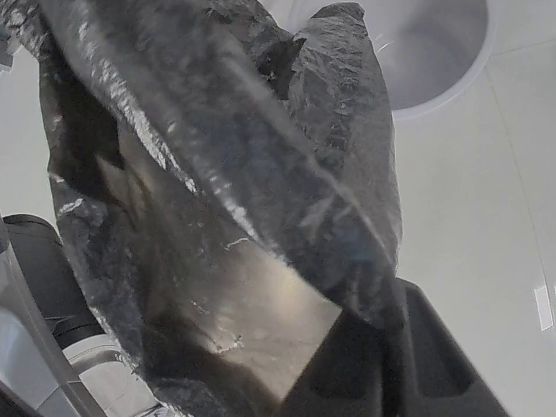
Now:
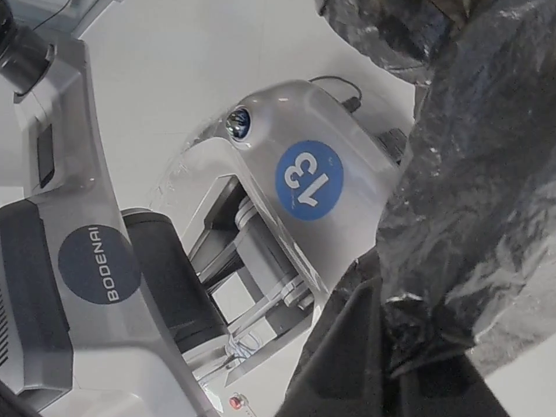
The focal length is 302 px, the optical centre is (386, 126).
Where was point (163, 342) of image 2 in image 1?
[26, 308]
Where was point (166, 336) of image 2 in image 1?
[29, 301]
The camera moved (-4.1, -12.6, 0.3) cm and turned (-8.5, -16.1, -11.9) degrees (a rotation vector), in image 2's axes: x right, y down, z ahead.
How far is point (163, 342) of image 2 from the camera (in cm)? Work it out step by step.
Match in image 1: (26, 308)
Lens distortion: too large to triangulate
Depth ≈ 18.0 cm
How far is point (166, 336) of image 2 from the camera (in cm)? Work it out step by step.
Match in image 1: (29, 301)
Lens distortion: too large to triangulate
Depth ≈ 18.5 cm
